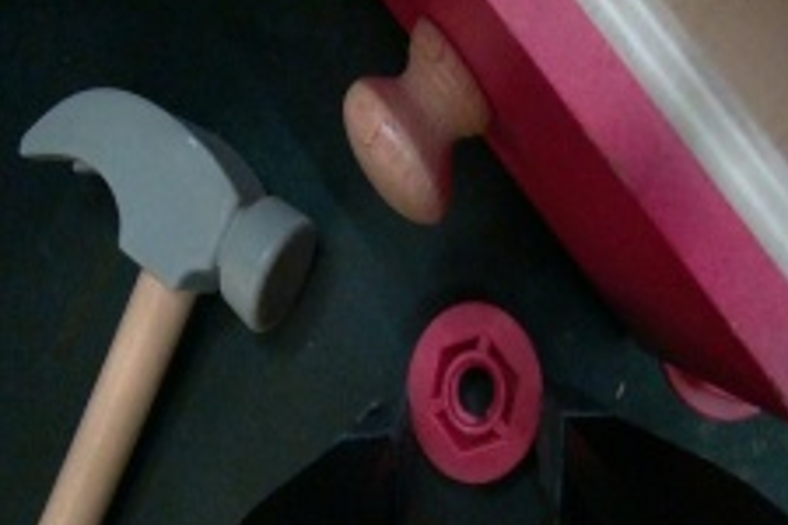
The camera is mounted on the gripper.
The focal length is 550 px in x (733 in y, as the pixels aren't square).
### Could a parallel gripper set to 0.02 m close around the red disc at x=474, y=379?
nope

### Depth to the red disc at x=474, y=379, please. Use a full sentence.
The distance from the camera to the red disc at x=474, y=379 is 0.144 m.

